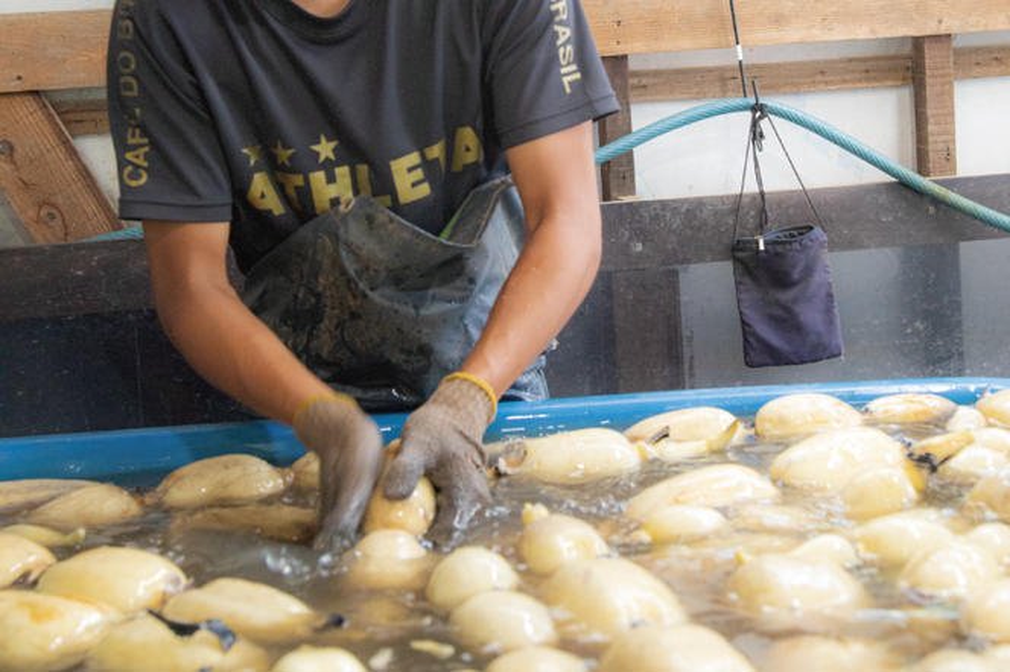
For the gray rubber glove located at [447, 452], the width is 9 cm.
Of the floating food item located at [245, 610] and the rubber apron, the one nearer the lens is the floating food item.
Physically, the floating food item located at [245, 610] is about 13 cm in length.
